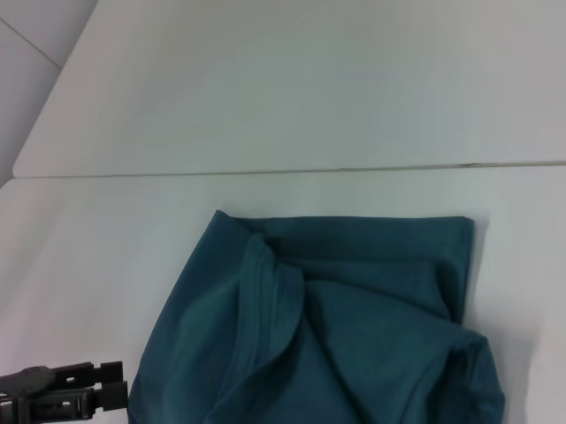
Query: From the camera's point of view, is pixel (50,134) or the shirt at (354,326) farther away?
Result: pixel (50,134)
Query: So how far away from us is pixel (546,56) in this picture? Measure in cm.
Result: 43.2 cm
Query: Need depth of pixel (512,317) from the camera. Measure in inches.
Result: 13.9 in
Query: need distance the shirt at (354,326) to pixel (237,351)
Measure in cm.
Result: 9.5 cm
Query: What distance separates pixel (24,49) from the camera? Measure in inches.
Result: 33.9 in
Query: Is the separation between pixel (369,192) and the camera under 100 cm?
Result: yes
